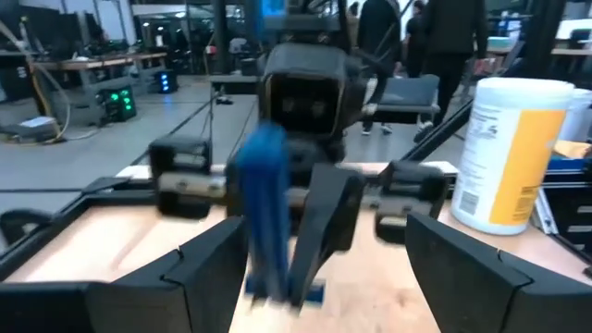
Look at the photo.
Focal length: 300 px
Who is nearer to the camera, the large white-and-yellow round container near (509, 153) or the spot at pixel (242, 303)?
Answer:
The spot at pixel (242, 303)
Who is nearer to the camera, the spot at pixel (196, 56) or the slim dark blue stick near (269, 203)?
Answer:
The slim dark blue stick near (269, 203)
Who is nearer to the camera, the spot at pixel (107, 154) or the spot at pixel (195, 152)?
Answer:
The spot at pixel (195, 152)
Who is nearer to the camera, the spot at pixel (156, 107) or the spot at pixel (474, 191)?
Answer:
The spot at pixel (474, 191)
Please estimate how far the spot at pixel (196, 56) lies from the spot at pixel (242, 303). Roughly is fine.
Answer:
221 inches
